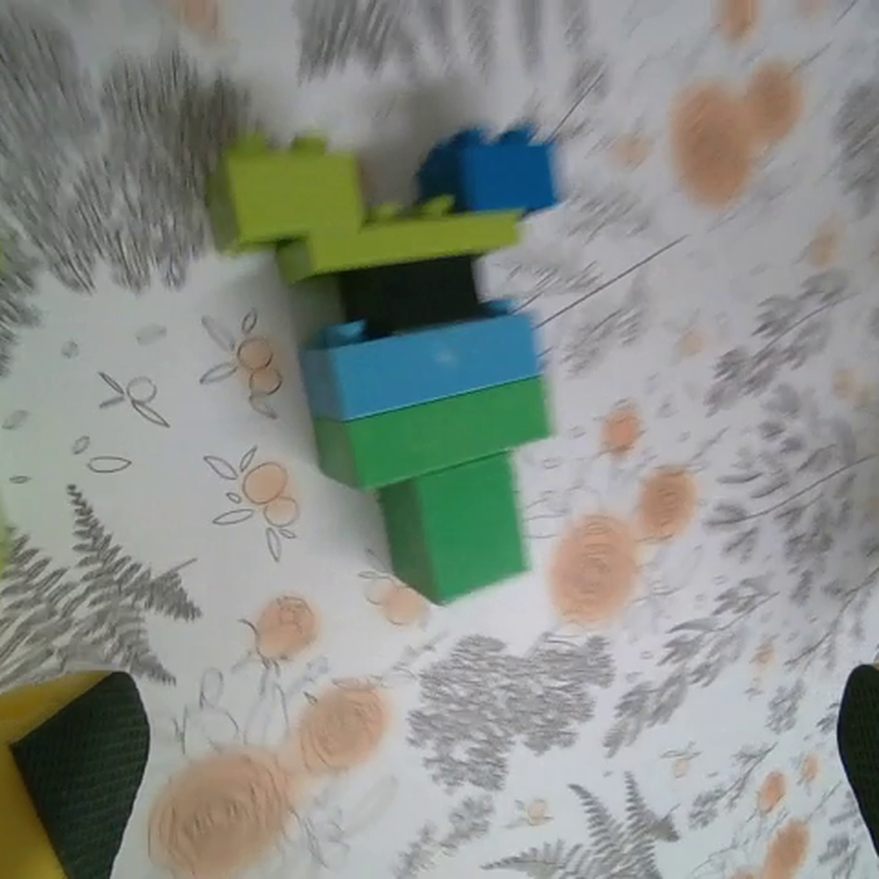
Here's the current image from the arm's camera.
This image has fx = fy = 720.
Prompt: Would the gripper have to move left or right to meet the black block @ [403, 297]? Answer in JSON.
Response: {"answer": "left"}

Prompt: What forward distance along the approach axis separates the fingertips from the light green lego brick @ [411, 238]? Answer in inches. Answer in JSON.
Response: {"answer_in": 4.9}

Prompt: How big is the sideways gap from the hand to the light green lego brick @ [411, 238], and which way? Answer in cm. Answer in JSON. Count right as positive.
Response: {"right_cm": -2.0}

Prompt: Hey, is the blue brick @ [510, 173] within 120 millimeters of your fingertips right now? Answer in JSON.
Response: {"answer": false}

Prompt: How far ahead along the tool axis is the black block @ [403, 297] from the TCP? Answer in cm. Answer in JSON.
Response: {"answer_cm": 12.2}

